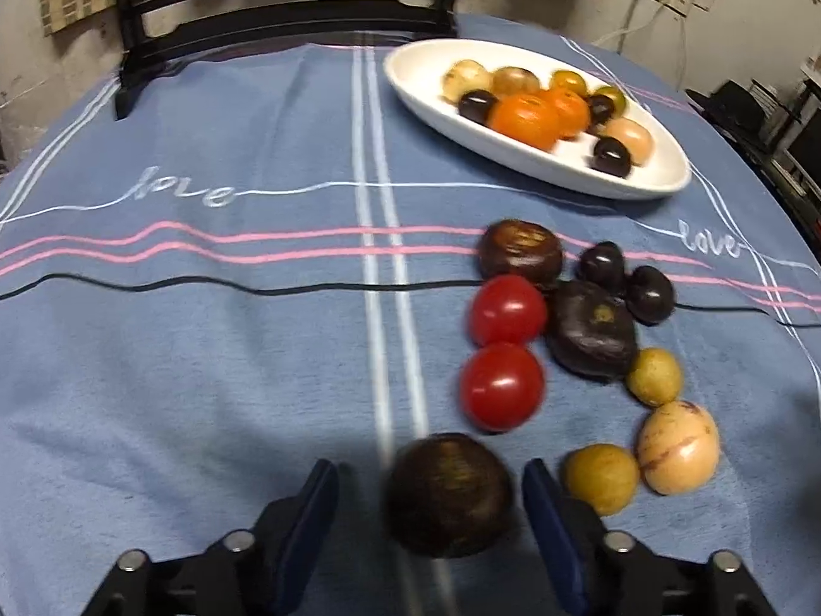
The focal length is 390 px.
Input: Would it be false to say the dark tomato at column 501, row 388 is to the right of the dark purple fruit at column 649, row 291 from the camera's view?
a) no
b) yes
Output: b
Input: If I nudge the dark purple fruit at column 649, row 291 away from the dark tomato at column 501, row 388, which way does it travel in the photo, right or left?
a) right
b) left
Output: a
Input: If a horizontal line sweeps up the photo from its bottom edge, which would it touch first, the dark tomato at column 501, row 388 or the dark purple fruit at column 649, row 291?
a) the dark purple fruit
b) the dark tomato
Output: b
